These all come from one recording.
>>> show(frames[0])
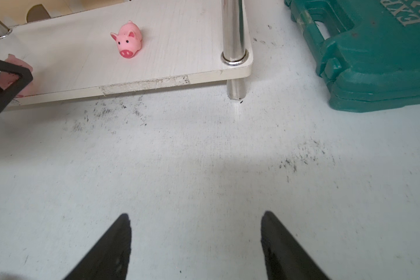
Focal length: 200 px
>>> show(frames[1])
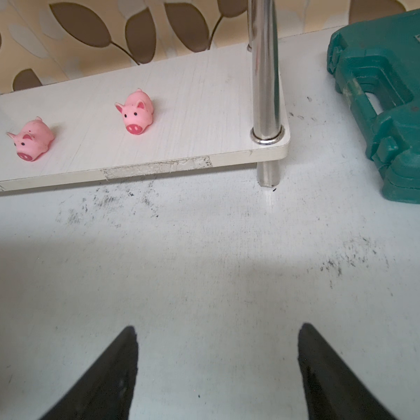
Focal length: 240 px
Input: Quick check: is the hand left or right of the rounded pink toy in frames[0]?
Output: Right.
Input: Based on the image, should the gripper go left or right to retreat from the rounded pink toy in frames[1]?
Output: Right.
